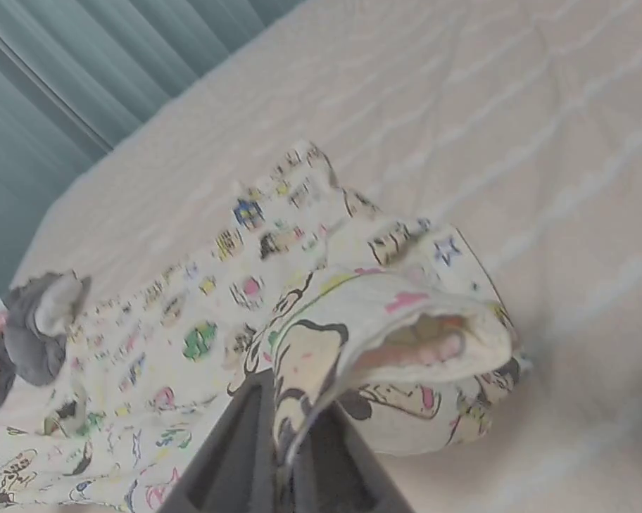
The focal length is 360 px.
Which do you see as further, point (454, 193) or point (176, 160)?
point (176, 160)

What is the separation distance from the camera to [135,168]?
0.958 m

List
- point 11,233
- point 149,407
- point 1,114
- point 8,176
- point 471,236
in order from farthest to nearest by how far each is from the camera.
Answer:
point 11,233 > point 8,176 > point 1,114 > point 149,407 > point 471,236

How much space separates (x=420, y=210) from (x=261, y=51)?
879 millimetres

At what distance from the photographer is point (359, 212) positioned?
0.368 metres

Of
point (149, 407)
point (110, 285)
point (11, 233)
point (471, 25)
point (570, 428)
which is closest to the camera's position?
point (570, 428)

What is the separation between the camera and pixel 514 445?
0.212 meters

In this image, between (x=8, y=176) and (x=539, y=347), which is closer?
(x=539, y=347)

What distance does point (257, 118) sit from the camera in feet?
2.216

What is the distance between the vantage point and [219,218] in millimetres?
527

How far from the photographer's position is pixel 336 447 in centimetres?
7.2

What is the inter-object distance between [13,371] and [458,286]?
0.880 m

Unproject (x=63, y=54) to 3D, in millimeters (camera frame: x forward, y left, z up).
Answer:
(1185, 1121, 847)

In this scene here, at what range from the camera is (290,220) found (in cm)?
43.1

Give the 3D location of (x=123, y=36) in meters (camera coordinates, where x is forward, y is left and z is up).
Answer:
(1.227, 0.838, 0.917)

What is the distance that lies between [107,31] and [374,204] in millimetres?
1528

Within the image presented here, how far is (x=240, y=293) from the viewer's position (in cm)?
42.0

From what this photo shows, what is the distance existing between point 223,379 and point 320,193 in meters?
0.222

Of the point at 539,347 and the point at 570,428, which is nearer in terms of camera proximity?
the point at 570,428

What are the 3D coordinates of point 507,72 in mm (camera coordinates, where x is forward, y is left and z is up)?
(374, -226, 205)

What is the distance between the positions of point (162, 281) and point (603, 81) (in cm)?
60.2

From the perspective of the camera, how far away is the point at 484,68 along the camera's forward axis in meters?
0.397

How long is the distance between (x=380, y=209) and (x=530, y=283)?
168 millimetres
